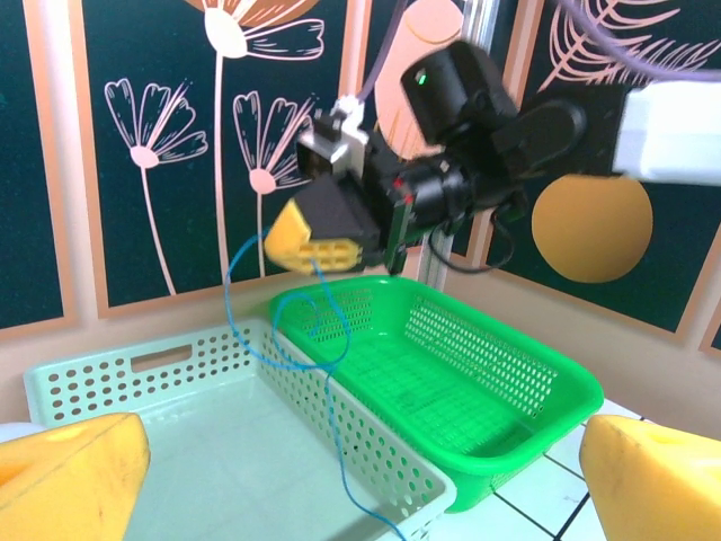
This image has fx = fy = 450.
How far in the gripper's pointing direction does the white perforated plastic basket at (x=243, y=459) lie beyond the fingertips, in mm? Number only.
252

Determine the lateral and vertical displacement of the end effector required to align it with the white perforated plastic basket at (x=243, y=459) in the tool frame. (in mm) Number only. Use signs: + is left and up.
[+120, -300]

